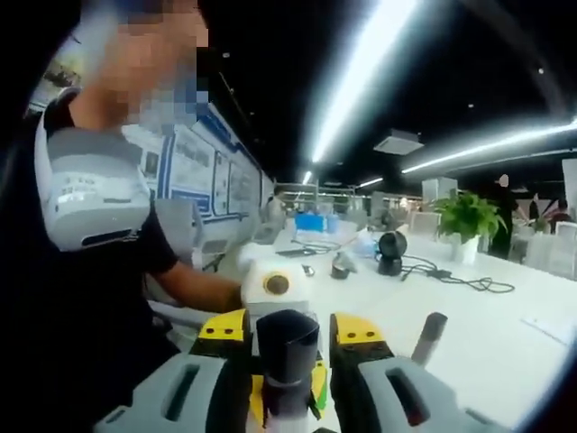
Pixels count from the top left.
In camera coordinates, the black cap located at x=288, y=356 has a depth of 3.1 in.
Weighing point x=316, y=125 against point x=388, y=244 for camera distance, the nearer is point x=388, y=244.
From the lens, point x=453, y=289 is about 14.9 in away.
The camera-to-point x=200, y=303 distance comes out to 12.5 in.
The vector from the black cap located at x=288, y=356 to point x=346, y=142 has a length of 179.4 in.
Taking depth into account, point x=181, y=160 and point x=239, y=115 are 71.6 in apart.
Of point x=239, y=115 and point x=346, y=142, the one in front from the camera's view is point x=239, y=115.
